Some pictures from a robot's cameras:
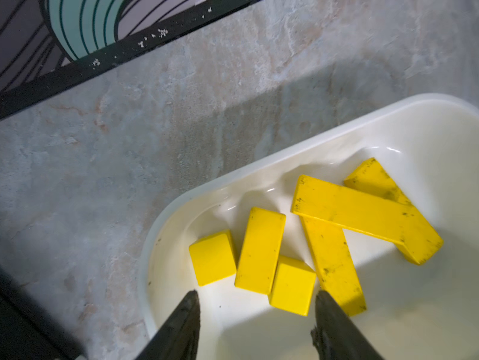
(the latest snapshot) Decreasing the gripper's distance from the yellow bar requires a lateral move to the right.
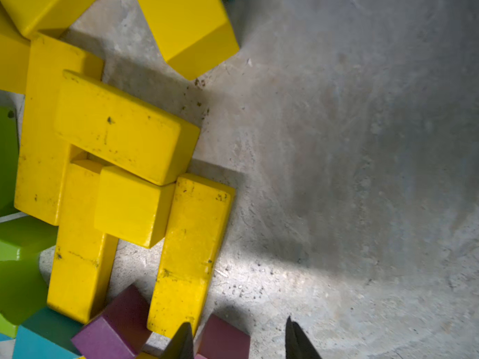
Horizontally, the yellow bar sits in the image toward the left.
